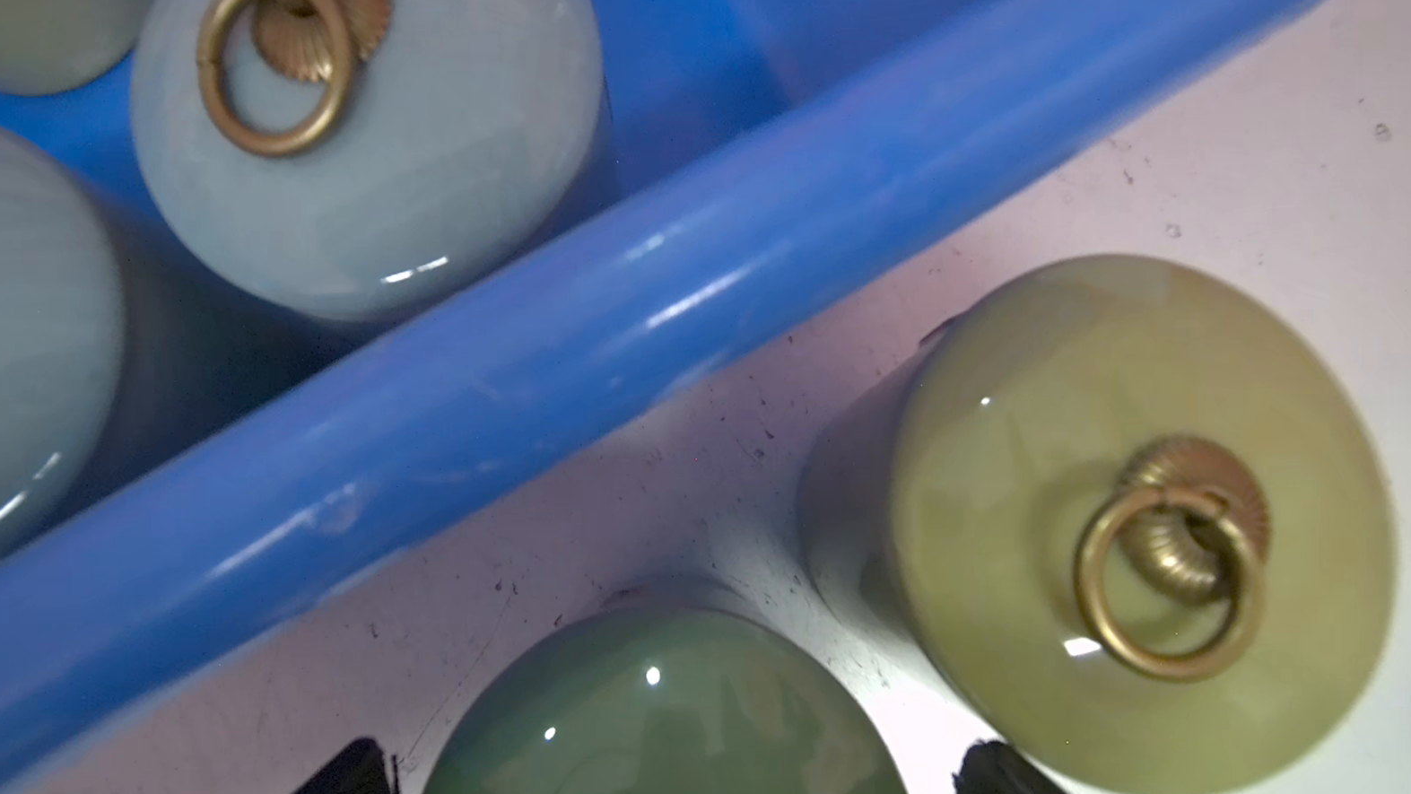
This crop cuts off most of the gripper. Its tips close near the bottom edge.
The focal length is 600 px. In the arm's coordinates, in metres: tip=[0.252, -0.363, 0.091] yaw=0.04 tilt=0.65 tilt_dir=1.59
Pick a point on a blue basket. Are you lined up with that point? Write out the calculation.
Blue basket: at (809, 127)
Going straight down, the gripper lands at: (673, 775)
Offset right in the image ≈ 0.014 m
Offset up in the image ≈ 0.073 m
Image right, in the arm's axes = (cos(yaw), sin(yaw)) = (cos(0.04), sin(0.04)) = (0.999, 0.040)
Image up, in the arm's axes = (-sin(yaw), cos(yaw)) = (-0.040, 0.999)
Move = offset right × image right + offset up × image up = 0.014 × (0.999, 0.040) + 0.073 × (-0.040, 0.999) = (0.011, 0.073) m
New position = tip + move = (0.252, -0.363) + (0.011, 0.073) = (0.263, -0.290) m
Distance to move = √(0.011² + 0.073²) = 0.074 m
Lined up (within 0.02 m)? 0.074 ≥ 0.02, so no
